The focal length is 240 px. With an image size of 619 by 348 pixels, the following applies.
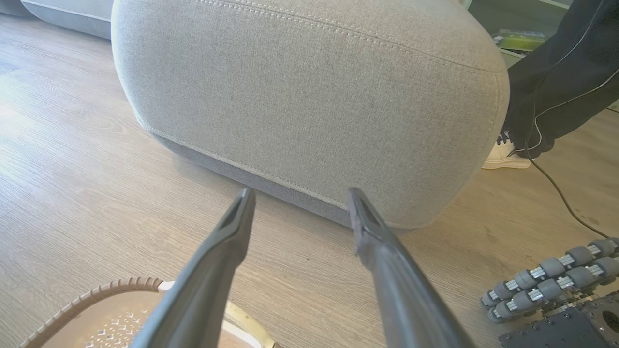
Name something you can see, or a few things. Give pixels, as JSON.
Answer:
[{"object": "thin cable", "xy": [557, 188]}]

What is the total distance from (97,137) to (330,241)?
56.8 cm

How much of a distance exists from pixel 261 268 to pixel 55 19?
4.201ft

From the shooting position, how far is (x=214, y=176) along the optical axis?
0.51 meters

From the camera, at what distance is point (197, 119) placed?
35.4 cm

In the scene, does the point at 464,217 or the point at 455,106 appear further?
the point at 464,217

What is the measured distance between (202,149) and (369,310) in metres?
0.37

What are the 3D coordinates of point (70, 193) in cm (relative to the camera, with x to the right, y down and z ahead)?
(-43.6, 4.9, 41.7)

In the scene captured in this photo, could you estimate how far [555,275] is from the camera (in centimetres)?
26.9

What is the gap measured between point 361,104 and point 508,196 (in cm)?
65.3

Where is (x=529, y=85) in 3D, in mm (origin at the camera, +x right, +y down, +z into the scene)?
(622, -227, 635)

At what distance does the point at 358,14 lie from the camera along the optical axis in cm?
24.7

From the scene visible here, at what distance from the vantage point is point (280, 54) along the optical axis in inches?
10.27

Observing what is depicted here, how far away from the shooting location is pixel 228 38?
0.894 feet

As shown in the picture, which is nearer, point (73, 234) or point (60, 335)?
point (60, 335)

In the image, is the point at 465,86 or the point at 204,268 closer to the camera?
the point at 204,268

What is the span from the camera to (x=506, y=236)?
0.53 metres

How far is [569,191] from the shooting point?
0.71m
